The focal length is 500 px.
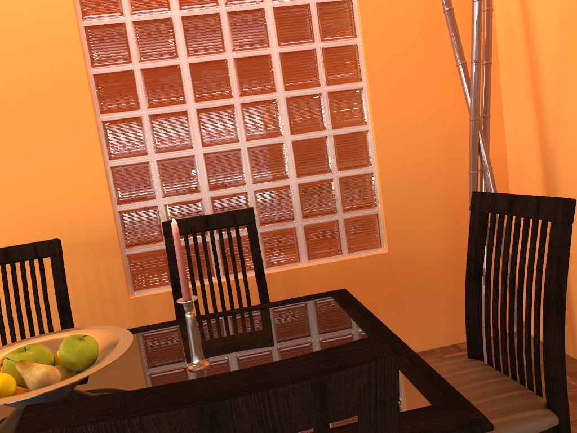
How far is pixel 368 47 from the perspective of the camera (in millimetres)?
2034

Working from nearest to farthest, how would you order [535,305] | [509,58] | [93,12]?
[535,305] → [93,12] → [509,58]

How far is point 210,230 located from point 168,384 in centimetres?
117

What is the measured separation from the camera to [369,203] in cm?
212

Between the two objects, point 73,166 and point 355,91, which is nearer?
point 73,166

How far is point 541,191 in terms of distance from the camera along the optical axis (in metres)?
1.99

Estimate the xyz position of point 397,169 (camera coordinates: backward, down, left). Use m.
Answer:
(-2.11, -0.20, -0.46)

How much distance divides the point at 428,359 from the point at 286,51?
4.63ft

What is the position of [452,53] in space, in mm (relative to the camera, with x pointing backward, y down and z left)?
(-2095, -681, -686)

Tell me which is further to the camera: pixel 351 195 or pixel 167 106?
pixel 351 195

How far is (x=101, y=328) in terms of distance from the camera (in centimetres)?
104

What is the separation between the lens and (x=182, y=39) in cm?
193

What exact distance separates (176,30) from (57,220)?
0.86 m

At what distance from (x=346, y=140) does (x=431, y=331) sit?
3.04 ft

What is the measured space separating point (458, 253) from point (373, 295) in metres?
0.42

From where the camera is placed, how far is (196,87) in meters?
1.96

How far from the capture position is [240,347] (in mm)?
1020

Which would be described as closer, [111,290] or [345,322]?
[345,322]

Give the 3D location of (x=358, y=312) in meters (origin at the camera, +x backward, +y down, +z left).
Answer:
(-1.13, 0.22, -0.16)

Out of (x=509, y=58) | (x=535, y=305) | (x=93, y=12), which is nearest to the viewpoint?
(x=535, y=305)

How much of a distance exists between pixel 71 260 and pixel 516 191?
6.10ft

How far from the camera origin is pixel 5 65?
5.99 feet

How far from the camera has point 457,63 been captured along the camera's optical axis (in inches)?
72.4
